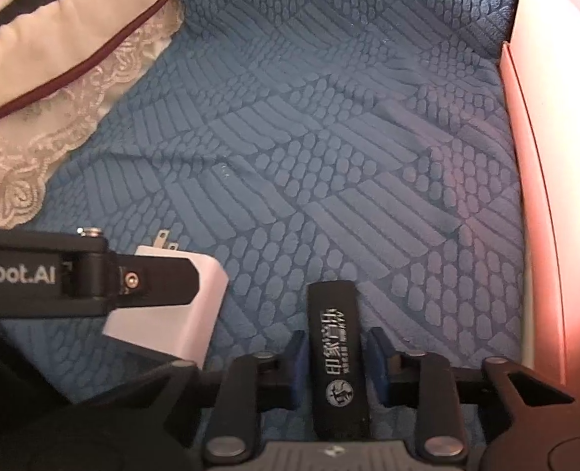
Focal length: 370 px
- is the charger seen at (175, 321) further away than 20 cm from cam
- No
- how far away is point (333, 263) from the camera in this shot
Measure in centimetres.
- 17.6 cm
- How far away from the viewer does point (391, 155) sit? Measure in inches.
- 8.2 in
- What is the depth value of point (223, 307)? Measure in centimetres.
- 17.2 cm
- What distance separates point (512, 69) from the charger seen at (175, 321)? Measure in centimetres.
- 27.3 cm
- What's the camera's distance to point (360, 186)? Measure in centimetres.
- 19.9 cm
